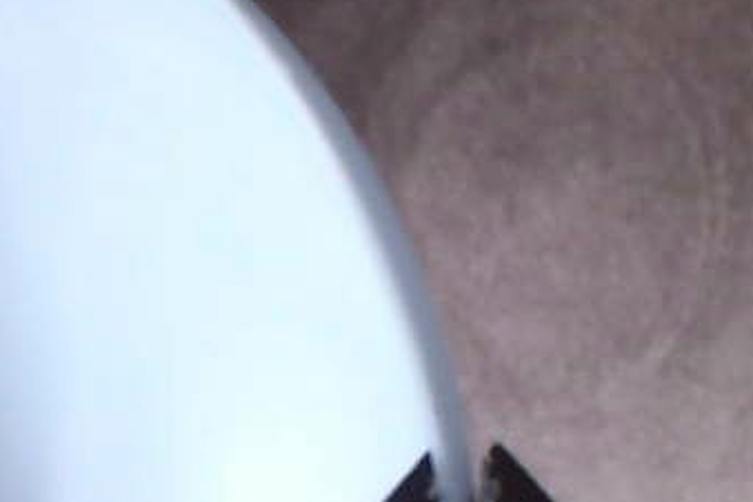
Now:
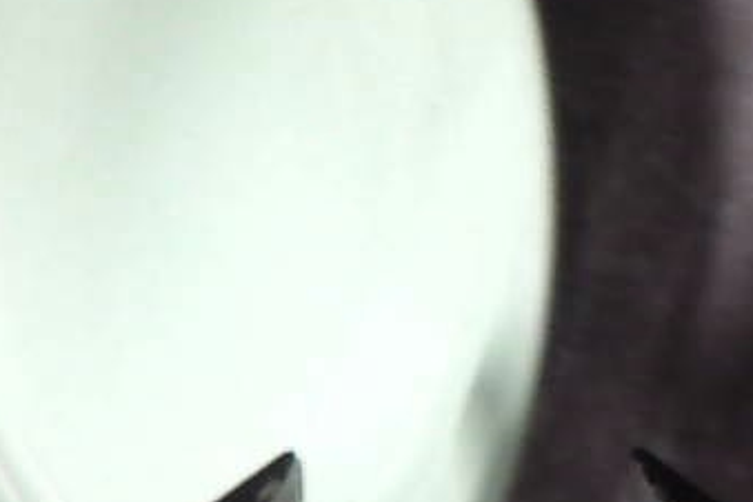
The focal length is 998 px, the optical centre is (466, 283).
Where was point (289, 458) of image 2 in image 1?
on the gripper
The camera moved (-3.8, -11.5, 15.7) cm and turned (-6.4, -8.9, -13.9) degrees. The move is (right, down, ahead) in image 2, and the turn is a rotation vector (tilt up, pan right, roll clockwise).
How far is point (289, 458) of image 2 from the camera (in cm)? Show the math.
In image 1: it moves with the camera, so can't triangulate
Depth by eye ≈ 12.6 cm
